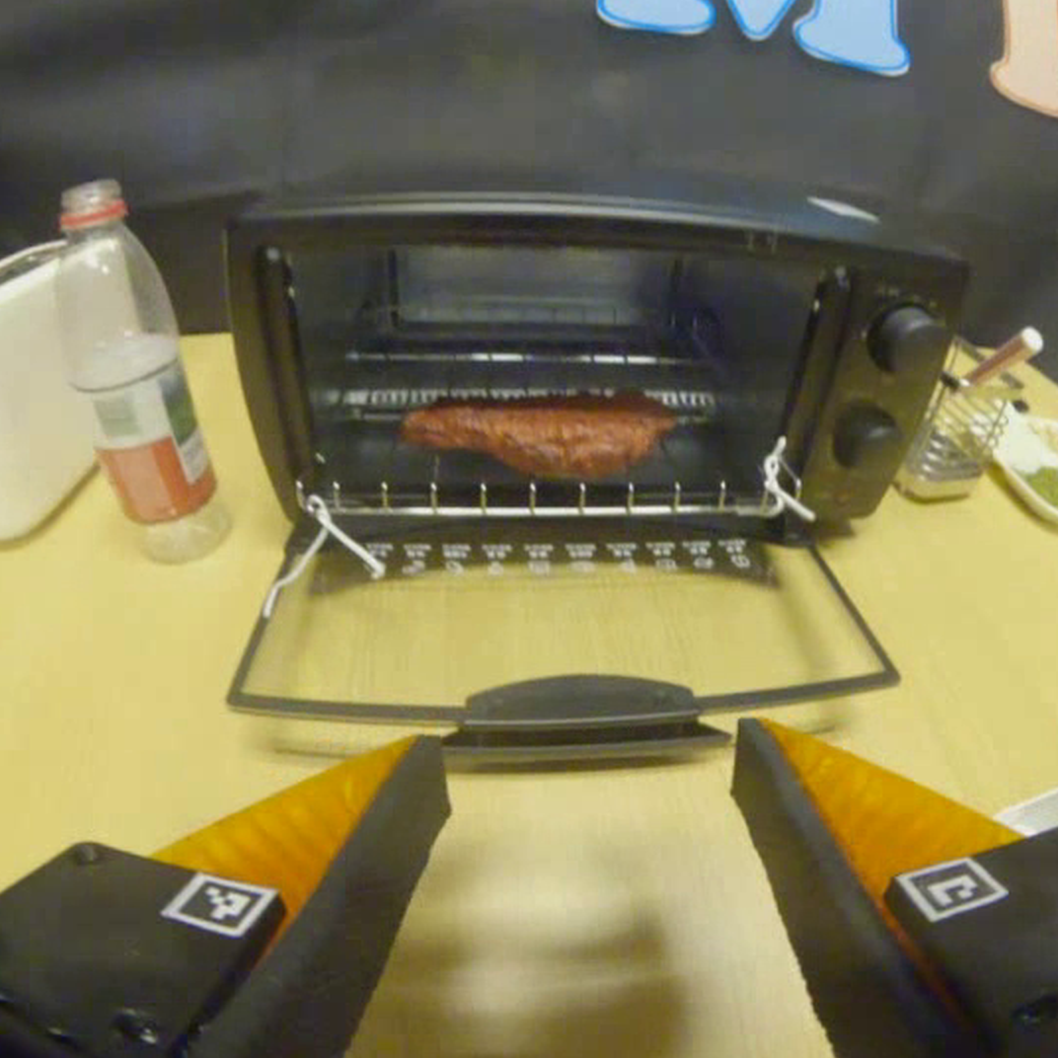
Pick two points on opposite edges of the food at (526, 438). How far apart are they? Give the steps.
Actual span ≈ 13.1 cm
Edge pixels: (413, 444), (666, 432)
Span in the image = √((666 − 413)² + (444 − 432)²) = 253 px
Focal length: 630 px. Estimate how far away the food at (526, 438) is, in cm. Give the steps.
Distance from the camera = focal length × actual span ÷ span in the image = 630 × 13.1 ÷ 253 = 32.6 cm
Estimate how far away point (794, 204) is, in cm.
31.6
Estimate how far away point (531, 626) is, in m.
0.309
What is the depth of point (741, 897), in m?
0.180
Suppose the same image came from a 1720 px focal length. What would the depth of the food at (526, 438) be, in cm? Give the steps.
Distance from the camera = focal length × actual span ÷ span in the image = 1720 × 13.1 ÷ 253 = 89.1 cm
